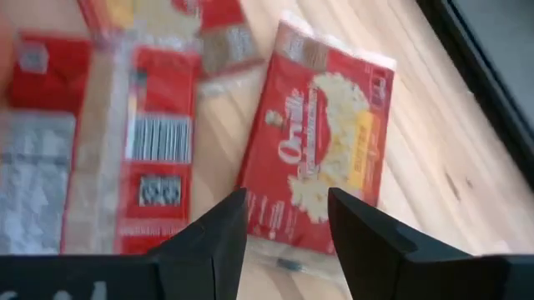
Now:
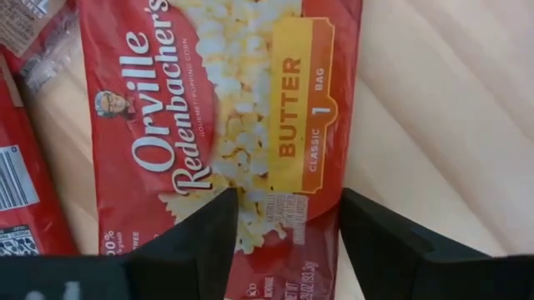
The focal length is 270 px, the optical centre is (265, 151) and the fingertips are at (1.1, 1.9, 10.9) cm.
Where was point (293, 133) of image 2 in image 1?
[360, 160]
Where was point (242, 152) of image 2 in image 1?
[337, 163]
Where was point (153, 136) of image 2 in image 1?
[292, 142]
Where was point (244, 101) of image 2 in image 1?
[343, 139]
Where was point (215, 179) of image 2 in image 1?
[321, 174]
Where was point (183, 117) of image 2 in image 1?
[311, 137]
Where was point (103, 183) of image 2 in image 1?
[255, 161]
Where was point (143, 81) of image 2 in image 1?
[295, 114]
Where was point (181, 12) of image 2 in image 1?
[322, 93]
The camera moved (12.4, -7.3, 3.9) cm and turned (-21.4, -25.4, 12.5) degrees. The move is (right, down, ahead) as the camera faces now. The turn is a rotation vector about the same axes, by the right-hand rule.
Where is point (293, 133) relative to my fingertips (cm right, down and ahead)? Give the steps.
Match in image 1: (360, 160)
Lens distortion: small
Corrected for the turn = (360, 160) rotated by (21.4, 25.4, -12.5) degrees = (538, -10)
Shift in x = 538 - 293 = 245 px
Pixels from centre = 538 - 265 = 273 px
Depth = (focal length * move right - pixels from centre * move ahead) / shift = (270 * 12.4 - 273 * 3.9) / 245 = (3348 - 1064.7) / 245 = 2283.3 / 245 = 9.3 cm
Right of the camera = (x - centre x) * depth / focal length = (293 - 265) * 9.3 / 270 = 1.0 cm
Down from the camera = (y - centre y) * depth / focal length = (133 - 151) * 9.3 / 270 = -0.6 cm
From the fingertips = (right, down, depth) - fingertips = (1.0, -0.6, 9.3) - (1.1, 1.9, 10.9) = (-0.1, -2.5, -1.6) cm
Would the fingertips close on that exact spot? no
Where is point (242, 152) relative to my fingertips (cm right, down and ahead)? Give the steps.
Match in image 1: (337, 163)
Lens distortion: small
Corrected for the turn = (337, 163) rotated by (21.4, 25.4, -12.5) degrees = (496, 7)
Shift in x = 496 - 242 = 254 px
Pixels from centre = 496 - 265 = 231 px
Depth = (focal length * move right - pixels from centre * move ahead) / shift = (270 * 12.4 - 231 * 3.9) / 254 = (3348 - 900.9) / 254 = 2447.1 / 254 = 9.6 cm
Right of the camera = (x - centre x) * depth / focal length = (242 - 265) * 9.6 / 270 = -0.8 cm
Down from the camera = (y - centre y) * depth / focal length = (152 - 151) * 9.6 / 270 = 0.0 cm
From the fingertips = (right, down, depth) - fingertips = (-0.8, 0.0, 9.6) - (1.1, 1.9, 10.9) = (-1.9, -1.9, -1.3) cm
Would the fingertips close on that exact spot? no
